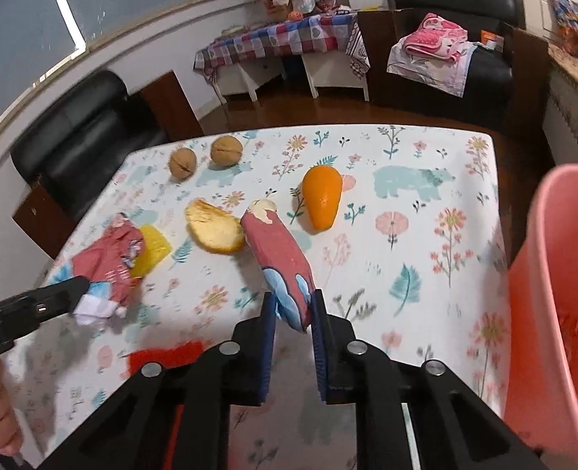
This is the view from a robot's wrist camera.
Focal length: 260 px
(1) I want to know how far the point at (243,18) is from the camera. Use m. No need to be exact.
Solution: 1.65 metres.
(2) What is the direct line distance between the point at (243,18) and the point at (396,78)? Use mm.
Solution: 1625 millimetres.
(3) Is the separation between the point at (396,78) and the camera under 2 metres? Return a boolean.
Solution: True
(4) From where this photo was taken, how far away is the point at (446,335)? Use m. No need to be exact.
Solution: 0.11 metres.
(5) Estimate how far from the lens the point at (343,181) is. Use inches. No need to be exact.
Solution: 8 inches.
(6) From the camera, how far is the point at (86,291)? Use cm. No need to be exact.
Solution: 12 centimetres.
